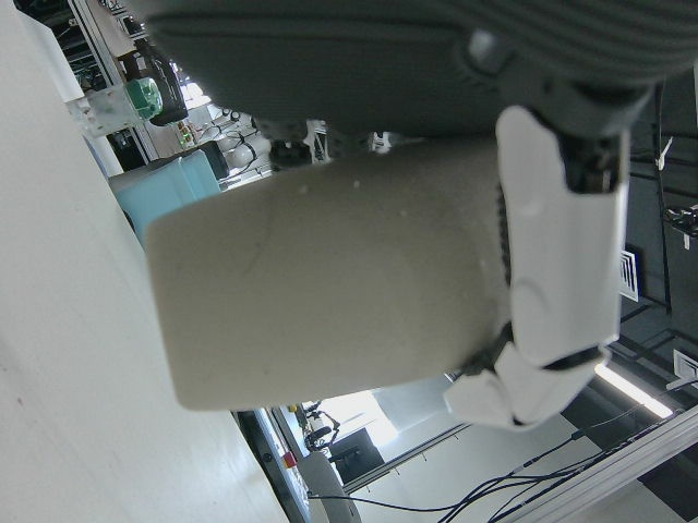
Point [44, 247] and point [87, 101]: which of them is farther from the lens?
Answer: point [87, 101]
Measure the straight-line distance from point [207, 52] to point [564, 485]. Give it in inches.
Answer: 44.1
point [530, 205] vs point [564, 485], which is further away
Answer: point [564, 485]
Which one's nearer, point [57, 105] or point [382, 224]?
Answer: point [382, 224]
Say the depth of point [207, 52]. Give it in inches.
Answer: 4.6
